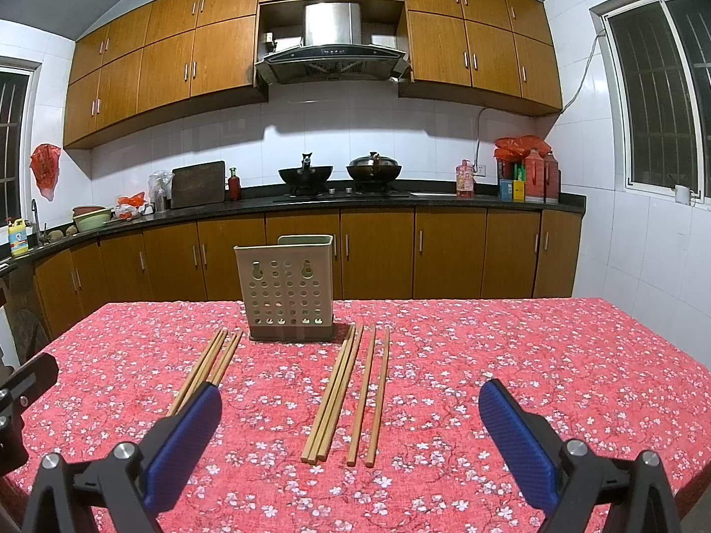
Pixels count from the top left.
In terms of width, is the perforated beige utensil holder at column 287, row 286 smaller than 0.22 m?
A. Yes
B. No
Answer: A
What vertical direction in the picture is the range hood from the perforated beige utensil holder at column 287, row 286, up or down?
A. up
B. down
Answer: A
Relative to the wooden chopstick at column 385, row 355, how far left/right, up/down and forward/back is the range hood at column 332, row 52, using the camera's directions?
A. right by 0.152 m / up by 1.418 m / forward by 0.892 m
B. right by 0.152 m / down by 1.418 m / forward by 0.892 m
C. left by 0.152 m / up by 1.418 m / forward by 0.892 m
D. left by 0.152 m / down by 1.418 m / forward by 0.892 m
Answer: C
